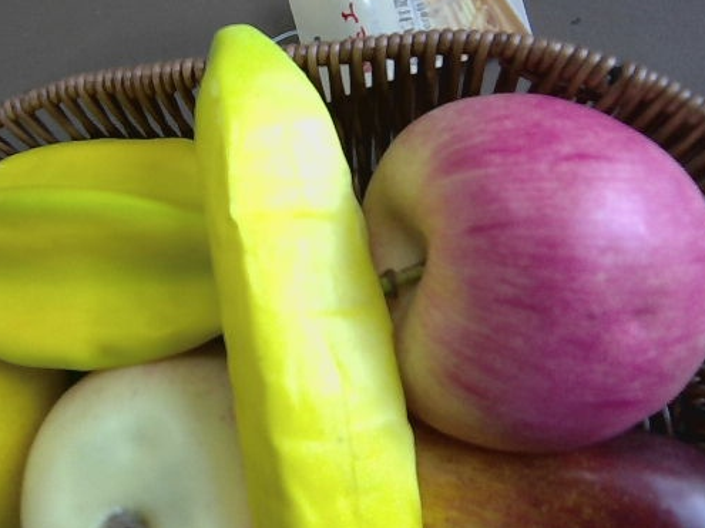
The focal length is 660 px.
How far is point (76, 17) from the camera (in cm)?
25.2
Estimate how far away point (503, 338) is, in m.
0.127
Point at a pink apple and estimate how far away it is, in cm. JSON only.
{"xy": [560, 315], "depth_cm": 12.3}
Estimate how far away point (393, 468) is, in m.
0.136
